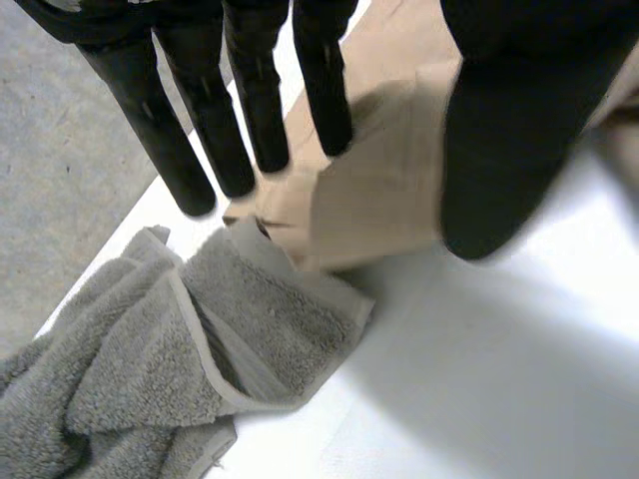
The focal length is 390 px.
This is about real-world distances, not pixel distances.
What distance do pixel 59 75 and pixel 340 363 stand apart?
22.10 inches

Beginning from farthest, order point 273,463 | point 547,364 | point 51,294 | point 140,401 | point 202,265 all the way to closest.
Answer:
1. point 51,294
2. point 202,265
3. point 140,401
4. point 273,463
5. point 547,364

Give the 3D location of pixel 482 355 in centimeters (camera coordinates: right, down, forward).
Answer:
(6.3, 4.4, 15.1)

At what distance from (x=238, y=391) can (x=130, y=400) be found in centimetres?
6.5

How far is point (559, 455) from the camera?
122 millimetres

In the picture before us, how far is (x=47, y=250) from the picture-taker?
21.93 inches

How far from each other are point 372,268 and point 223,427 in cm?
11.4

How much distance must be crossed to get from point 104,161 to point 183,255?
11.97 inches

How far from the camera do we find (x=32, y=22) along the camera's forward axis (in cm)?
48.9

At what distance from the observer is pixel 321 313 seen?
20.5cm

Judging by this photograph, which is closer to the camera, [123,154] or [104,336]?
[104,336]

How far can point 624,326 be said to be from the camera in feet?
0.425

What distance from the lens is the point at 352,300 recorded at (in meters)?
0.194

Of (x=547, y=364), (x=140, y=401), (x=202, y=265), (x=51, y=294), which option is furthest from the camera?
(x=51, y=294)

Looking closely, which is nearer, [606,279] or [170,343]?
[606,279]

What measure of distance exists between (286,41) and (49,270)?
18.63 inches

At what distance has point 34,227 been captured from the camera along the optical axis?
0.541 meters

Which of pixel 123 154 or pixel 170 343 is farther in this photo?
pixel 123 154

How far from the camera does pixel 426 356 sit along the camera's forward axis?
0.163m

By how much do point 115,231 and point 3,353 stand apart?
22.9 cm

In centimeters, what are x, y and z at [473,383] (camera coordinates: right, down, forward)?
(5.8, 5.3, 14.7)

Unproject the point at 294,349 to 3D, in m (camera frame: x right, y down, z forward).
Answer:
(-0.014, 0.055, 0.203)

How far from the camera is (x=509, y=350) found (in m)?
0.146
